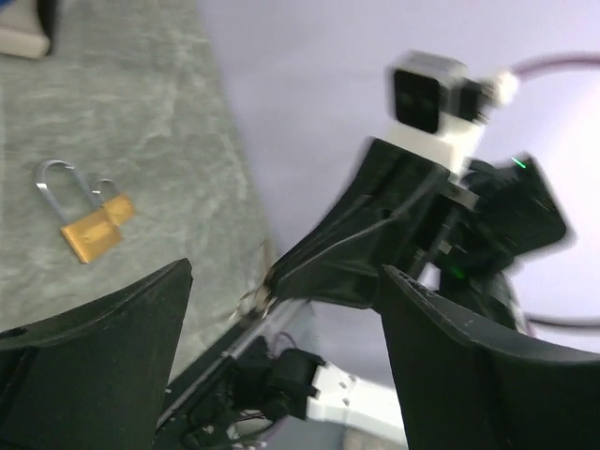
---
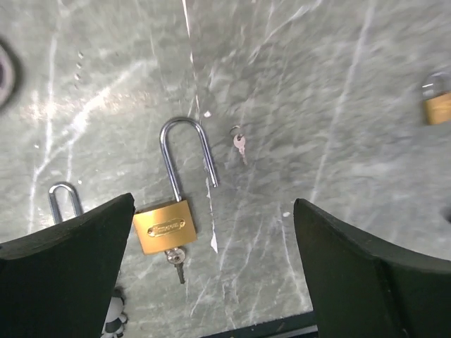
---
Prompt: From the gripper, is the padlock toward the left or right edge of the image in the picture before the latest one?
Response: Left

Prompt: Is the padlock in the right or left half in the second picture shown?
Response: Right

